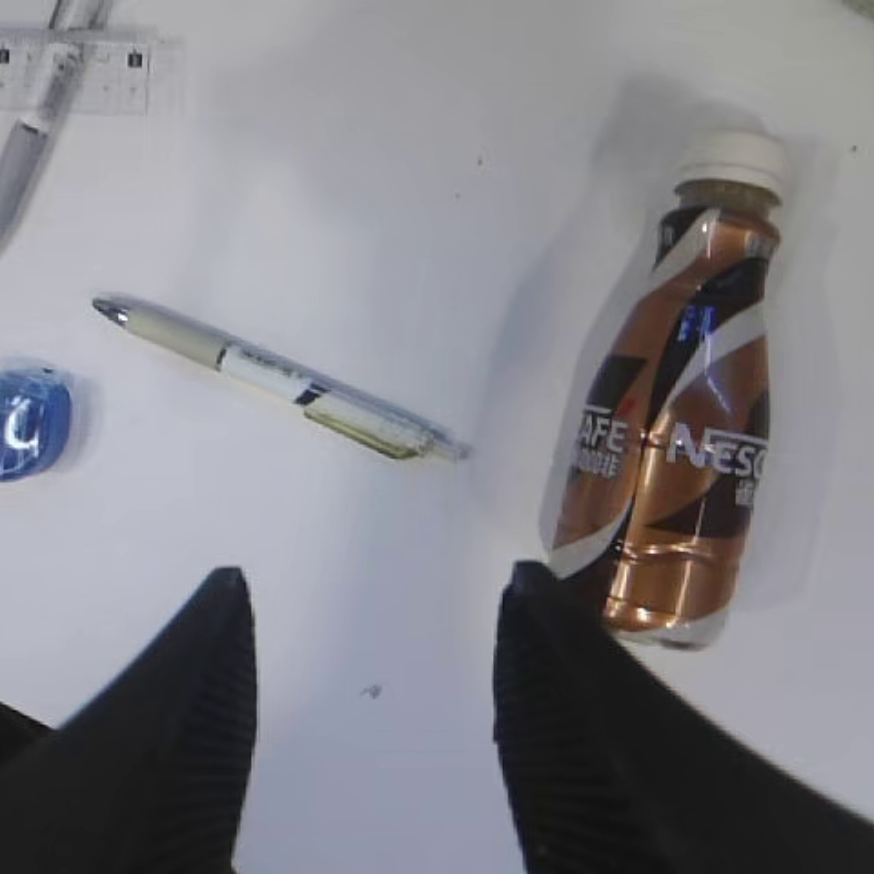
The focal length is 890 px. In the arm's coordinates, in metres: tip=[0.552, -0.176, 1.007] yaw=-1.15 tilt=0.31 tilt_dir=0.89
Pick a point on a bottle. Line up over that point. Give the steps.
Bottle: pixel (672, 436)
Spot straight below the gripper: (440, 382)
Gap right in the picture: about 0.073 m
Gap up in the picture: about -0.009 m
Picture right, in the arm's axes = (cos(yaw), sin(yaw)) = (cos(-1.15), sin(-1.15)) = (0.408, -0.913)
Picture up, in the arm's axes = (-sin(yaw), cos(yaw)) = (0.913, 0.408)
Move = gap right * picture right + gap up * picture up = 0.073 * (0.408, -0.913) + (-0.009) * (0.913, 0.408) = (0.022, -0.070) m
Goal = tip + move = (0.552, -0.176) + (0.022, -0.070) = (0.574, -0.246) m
Length of the move = sqrt(0.022^2 + (-0.070)^2) = 0.073 m
Already lined up (within 0.02 m)? 0.073 >= 0.02, so no
